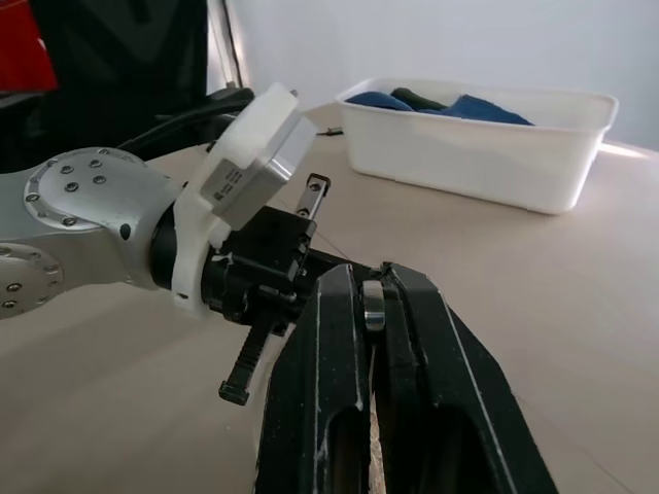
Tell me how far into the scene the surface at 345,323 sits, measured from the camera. about 6.8 cm
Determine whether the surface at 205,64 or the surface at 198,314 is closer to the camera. the surface at 198,314
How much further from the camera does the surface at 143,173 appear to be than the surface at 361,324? about 12.5 cm
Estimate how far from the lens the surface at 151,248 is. about 18.6 cm
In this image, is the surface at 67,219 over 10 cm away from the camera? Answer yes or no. yes
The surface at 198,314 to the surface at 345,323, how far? about 14.1 cm
